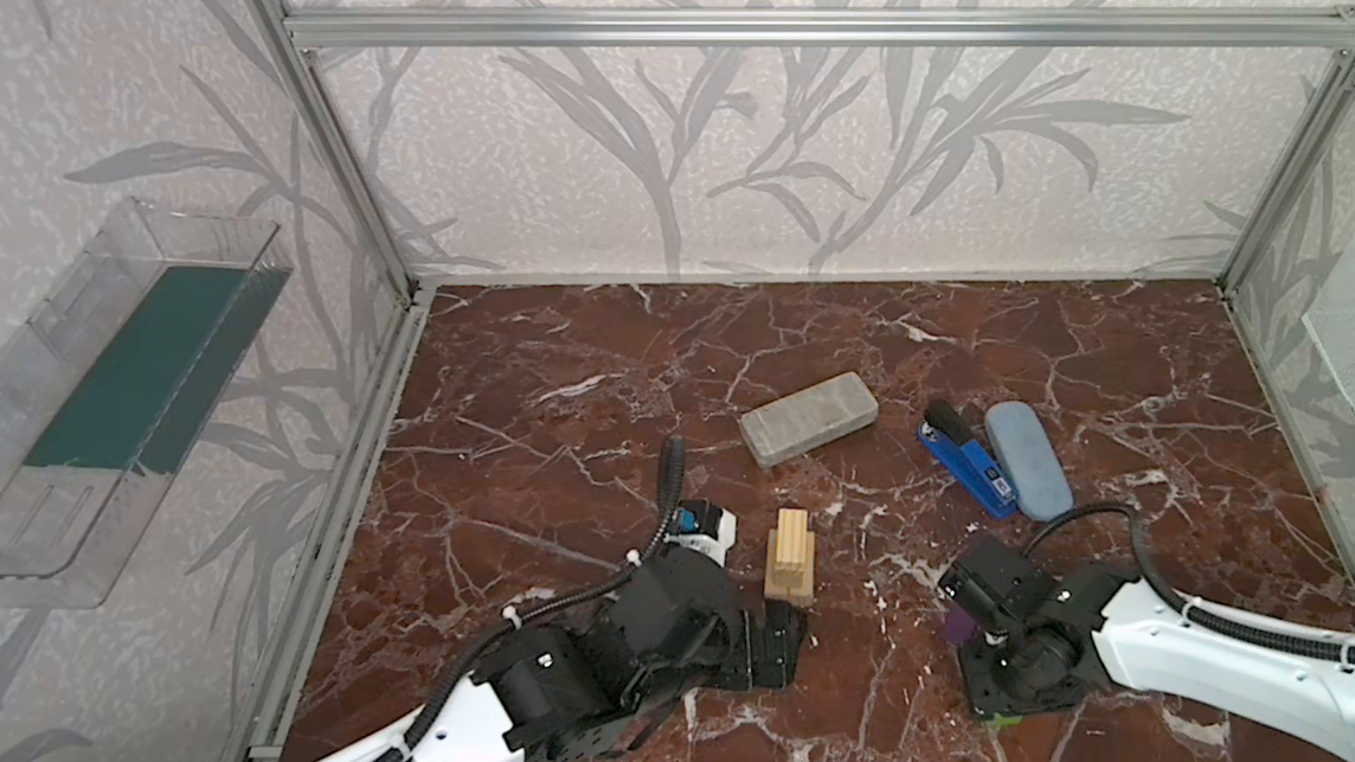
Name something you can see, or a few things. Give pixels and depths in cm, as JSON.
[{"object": "grey stone brick", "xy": [846, 404], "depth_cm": 106.6}]
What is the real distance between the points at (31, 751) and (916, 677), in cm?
74.4
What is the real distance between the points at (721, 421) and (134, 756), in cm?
65.1
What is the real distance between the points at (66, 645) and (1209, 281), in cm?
137.1
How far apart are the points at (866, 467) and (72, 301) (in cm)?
77.8
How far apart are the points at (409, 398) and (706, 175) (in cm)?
47.6
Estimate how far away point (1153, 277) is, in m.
1.27
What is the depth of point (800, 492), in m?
1.02
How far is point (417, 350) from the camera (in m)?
1.17
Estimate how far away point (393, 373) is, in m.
1.17
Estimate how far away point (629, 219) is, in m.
1.21
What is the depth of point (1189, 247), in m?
1.25
